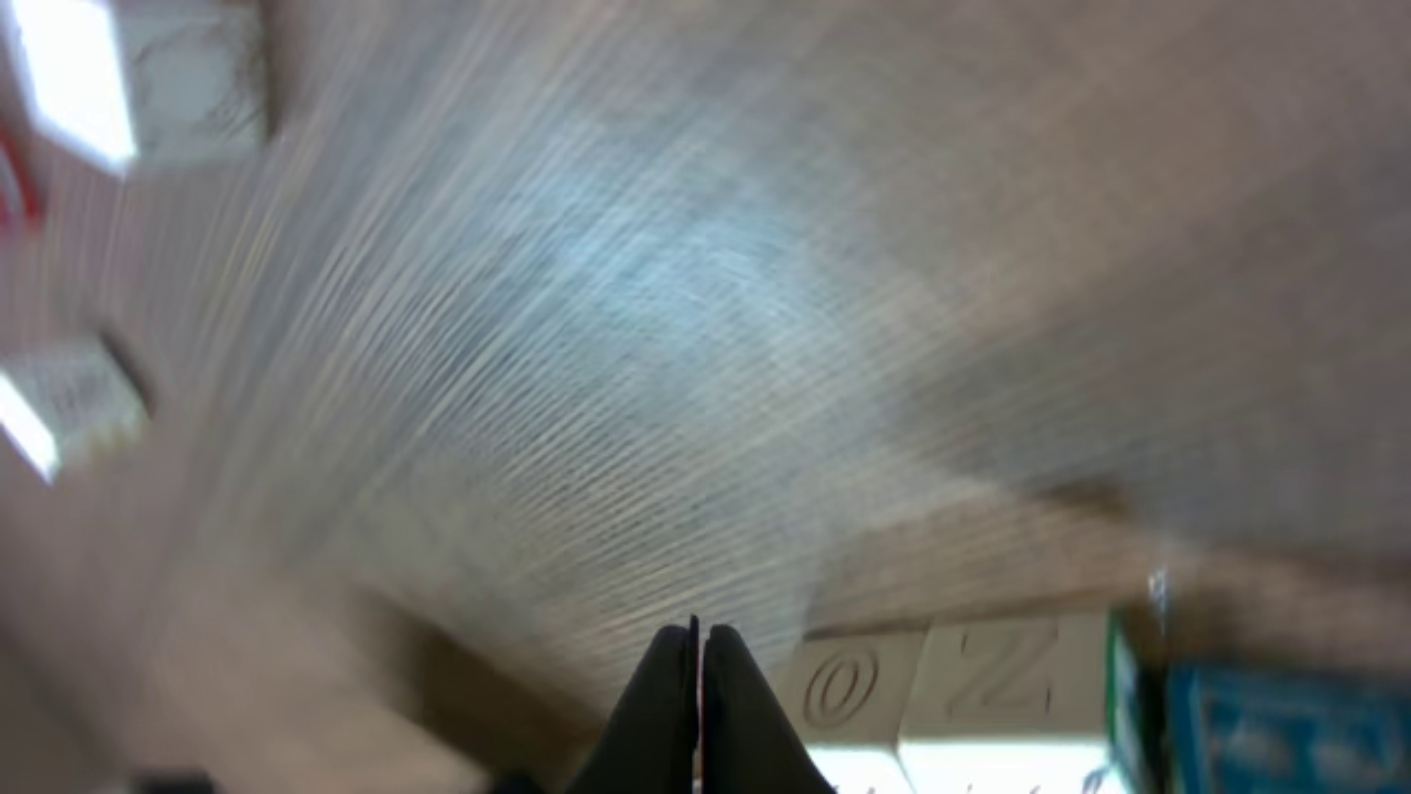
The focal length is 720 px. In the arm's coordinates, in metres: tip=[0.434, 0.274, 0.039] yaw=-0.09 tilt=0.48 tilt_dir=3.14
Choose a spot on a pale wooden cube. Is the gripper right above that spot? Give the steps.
Pale wooden cube: at (71, 404)
Spot straight below the gripper: (815, 483)
Offset right in the picture ≈ -0.251 m
Offset up in the picture ≈ -0.036 m (as if seen from straight overhead; perspective puts the point's pixel above the landing spot)
Picture right, in the arm's axes = (cos(yaw), sin(yaw)) = (cos(-0.09), sin(-0.09)) = (0.996, -0.090)
Picture up, in the arm's axes = (-sin(yaw), cos(yaw)) = (0.090, 0.996)
Move = offset right * picture right + offset up * picture up = -0.251 * (0.996, -0.090) + (-0.036) * (0.090, 0.996) = (-0.253, -0.013) m
Target = tip + move = (0.434, 0.274) + (-0.253, -0.013) = (0.181, 0.261) m
Length of the move = sqrt((-0.253)^2 + (-0.013)^2) = 0.253 m
Lined up (within 0.02 m)? 0.253 >= 0.02, so no
